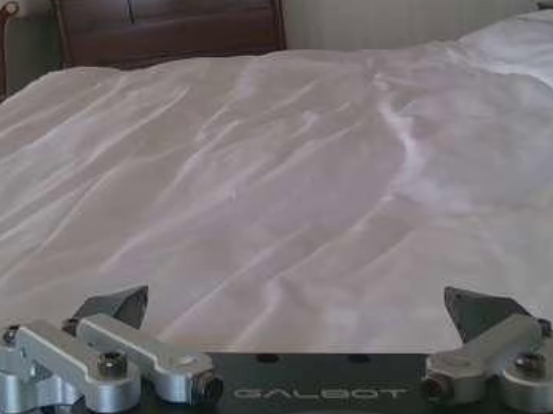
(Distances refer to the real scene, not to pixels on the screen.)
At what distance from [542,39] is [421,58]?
39.1 cm

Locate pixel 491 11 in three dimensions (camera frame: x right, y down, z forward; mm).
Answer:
(1196, -1087, 3403)

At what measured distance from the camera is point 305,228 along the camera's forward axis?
58.8 centimetres

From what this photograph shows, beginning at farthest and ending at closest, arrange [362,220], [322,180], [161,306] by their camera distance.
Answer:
[322,180] → [362,220] → [161,306]

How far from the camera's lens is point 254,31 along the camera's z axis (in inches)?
120.54

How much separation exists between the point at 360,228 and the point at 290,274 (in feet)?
0.336

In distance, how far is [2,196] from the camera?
0.763m

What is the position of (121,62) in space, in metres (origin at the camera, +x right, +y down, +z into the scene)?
(-0.792, -0.741, 3.144)

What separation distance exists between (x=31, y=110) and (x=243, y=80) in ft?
1.445

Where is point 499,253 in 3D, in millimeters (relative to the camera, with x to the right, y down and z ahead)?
(170, 35, 484)

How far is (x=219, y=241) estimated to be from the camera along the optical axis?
57.4 centimetres

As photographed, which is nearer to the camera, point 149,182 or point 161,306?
point 161,306

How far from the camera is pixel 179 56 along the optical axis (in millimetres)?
3117

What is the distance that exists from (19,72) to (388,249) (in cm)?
296.0

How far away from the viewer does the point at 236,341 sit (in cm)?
42.9

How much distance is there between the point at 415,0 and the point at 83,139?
9.486ft

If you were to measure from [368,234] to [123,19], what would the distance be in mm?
2817

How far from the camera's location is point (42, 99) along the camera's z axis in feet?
4.454

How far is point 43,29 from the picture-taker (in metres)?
3.194

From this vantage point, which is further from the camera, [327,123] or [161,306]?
[327,123]

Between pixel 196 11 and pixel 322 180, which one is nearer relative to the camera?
pixel 322 180

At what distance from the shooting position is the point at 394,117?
2.982ft

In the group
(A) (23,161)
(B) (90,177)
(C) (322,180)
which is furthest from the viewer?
(A) (23,161)
